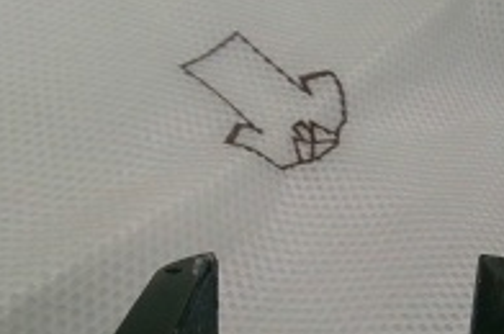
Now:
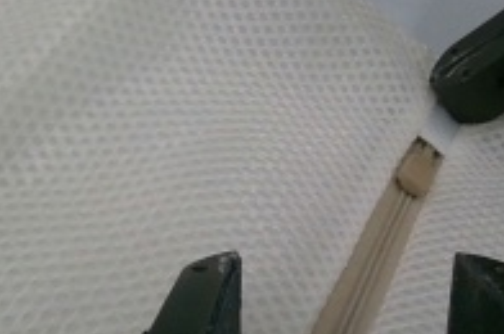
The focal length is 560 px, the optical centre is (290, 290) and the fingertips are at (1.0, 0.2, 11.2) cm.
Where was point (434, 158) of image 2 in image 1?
out of view
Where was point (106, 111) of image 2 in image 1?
[424, 92]
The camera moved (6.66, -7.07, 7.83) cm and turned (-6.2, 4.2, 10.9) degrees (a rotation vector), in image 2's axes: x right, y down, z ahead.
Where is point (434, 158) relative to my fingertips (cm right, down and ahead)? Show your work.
Match in image 1: out of view, so can't triangulate
Depth ≈ 18.5 cm
Right of the camera = (x − centre x) × depth ÷ focal length = (434 − 290) × 18.5 ÷ 560 = 4.8 cm
Down from the camera = (y − centre y) × depth ÷ focal length = (158 − 290) × 18.5 ÷ 560 = -4.4 cm
Offset = (right, down, depth) − fingertips = (4.8, -4.4, 18.5) − (1.0, 0.2, 11.2) = (3.8, -4.6, 7.3) cm
Between the fingers? no
